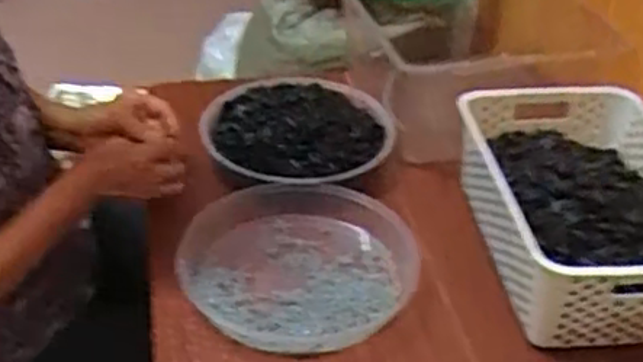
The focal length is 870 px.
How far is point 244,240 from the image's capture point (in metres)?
0.931

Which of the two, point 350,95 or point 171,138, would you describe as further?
point 350,95

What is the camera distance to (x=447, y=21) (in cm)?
150.0

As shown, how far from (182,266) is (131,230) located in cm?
21.6

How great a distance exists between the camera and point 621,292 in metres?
0.771

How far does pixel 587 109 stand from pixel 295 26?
0.668 metres

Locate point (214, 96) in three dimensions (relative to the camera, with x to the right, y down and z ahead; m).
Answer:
(-0.146, -0.114, 1.179)

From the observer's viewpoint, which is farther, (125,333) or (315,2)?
(315,2)

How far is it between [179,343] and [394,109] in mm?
431

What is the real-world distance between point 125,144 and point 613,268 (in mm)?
528

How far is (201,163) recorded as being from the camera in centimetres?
99.1

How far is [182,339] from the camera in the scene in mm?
807

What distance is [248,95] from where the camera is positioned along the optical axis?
1.103m

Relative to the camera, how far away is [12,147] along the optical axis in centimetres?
93.2

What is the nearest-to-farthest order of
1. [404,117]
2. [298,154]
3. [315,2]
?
[298,154], [404,117], [315,2]

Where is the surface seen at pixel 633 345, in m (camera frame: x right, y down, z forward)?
(0.295, 0.155, 0.822)

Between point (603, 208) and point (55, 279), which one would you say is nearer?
point (603, 208)

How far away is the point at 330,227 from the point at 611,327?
1.022 ft

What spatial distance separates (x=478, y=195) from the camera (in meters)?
0.926

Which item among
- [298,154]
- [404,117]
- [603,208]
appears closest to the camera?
[603,208]

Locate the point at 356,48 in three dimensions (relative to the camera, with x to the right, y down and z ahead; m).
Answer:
(0.062, -0.236, 1.555)

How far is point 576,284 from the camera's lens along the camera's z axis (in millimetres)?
761

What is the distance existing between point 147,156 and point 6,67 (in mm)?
186
